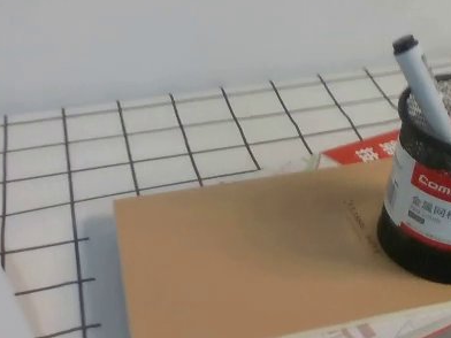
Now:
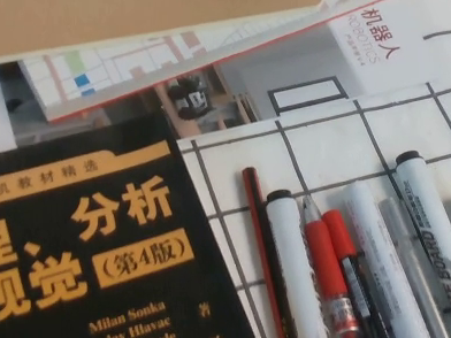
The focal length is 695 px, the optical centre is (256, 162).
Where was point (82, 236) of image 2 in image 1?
out of view
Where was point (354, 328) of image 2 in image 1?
out of view
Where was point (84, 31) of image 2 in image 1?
[271, 328]
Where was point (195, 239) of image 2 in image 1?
out of view
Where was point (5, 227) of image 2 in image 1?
out of view
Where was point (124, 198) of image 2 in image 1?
out of view
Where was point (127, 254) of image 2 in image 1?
out of view
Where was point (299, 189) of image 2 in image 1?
out of view
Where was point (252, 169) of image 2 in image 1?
out of view
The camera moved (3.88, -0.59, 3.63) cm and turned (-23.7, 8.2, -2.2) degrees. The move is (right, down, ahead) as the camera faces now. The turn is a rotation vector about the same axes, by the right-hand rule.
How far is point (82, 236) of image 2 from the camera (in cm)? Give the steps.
In image 1: out of view, so can't triangulate
Depth by eye: about 29.3 cm
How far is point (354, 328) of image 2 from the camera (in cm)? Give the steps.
In image 1: out of view, so can't triangulate
Depth by eye: about 31.2 cm
